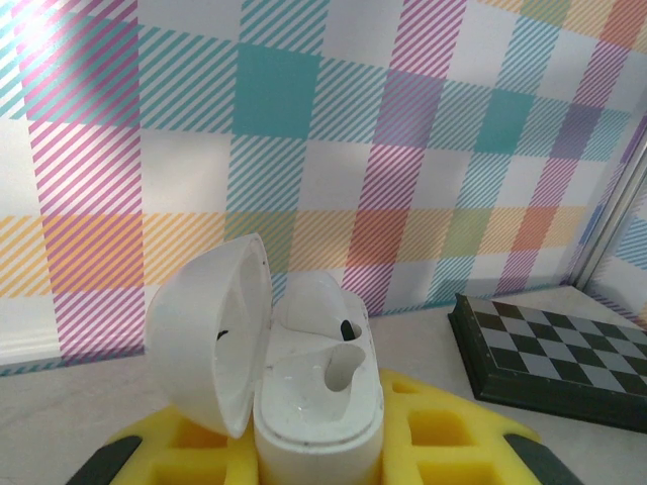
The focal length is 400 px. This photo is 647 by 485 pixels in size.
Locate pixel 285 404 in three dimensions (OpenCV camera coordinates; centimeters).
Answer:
(-0.5, 2.4, 6.0)

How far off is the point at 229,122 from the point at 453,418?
1.280 ft

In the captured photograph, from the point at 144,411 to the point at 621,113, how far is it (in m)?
0.854

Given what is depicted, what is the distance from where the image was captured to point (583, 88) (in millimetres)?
611

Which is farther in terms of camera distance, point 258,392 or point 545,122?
point 545,122

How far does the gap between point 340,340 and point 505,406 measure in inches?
19.48

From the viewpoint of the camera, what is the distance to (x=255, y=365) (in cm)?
7.1

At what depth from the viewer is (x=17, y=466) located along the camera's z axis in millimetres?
326

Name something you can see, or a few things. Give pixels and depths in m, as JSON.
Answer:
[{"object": "white charging case", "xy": [318, 404], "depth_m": 0.061}]

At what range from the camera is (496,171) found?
61.1 centimetres

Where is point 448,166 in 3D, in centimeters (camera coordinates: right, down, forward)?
(18.6, -11.0, 56.3)

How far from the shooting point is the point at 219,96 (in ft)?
1.287

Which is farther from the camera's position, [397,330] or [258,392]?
[397,330]

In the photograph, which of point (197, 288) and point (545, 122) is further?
point (545, 122)

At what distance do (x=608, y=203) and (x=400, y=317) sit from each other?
52.6 cm

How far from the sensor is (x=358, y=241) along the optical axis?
1.819 ft

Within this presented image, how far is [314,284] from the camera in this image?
3.15 inches

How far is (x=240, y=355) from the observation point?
6.9cm
